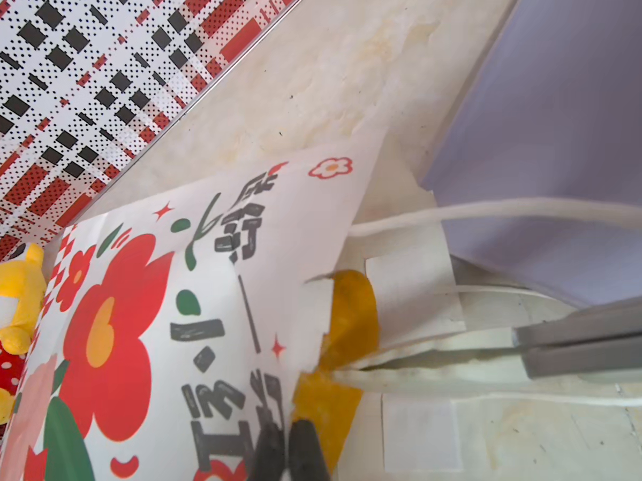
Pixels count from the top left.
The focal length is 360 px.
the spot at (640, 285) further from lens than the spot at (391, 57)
no

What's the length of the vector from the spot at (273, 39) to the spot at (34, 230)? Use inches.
about 17.8 in

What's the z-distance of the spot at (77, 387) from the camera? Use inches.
about 6.0 in

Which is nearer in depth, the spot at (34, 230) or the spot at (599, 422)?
the spot at (599, 422)

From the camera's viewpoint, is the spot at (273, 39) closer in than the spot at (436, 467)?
no

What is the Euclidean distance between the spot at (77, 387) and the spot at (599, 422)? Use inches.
about 10.2 in

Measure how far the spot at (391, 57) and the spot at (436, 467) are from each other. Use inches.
about 13.0 in

